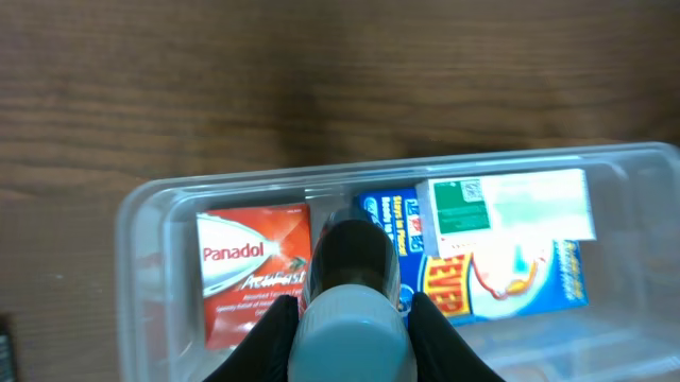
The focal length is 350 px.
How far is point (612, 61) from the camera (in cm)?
32.9
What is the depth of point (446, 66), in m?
0.29
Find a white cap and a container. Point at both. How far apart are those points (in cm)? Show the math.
White cap: pixel (353, 348), depth ≈ 7.3 cm
Container: pixel (608, 341), depth ≈ 30.9 cm
Difference across the image ≈ 26.0 cm
Depth difference = 30.9 - 7.3 = 23.6 cm
Straight-line distance = sqrt(difference across the image^2 + depth difference^2) = sqrt(26.0^2 + 23.6^2) = 35.1 cm
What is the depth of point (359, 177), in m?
0.27
